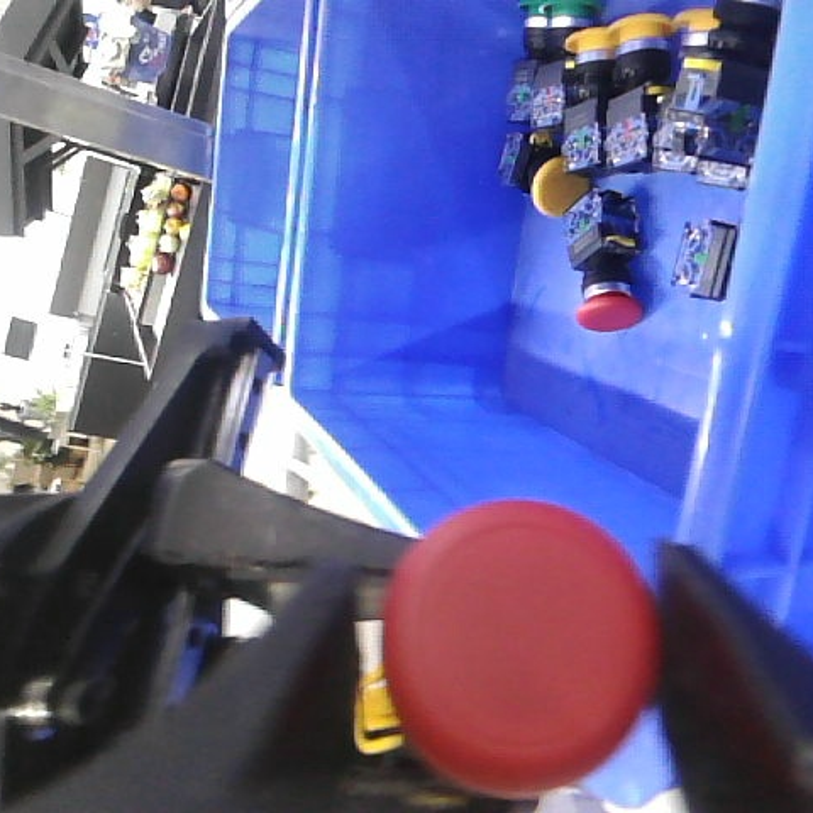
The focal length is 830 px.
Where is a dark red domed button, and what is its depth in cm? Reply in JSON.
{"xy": [520, 622], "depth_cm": 10.8}
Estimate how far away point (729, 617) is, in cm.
9.1
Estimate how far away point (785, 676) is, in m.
0.080
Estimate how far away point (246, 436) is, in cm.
19.6
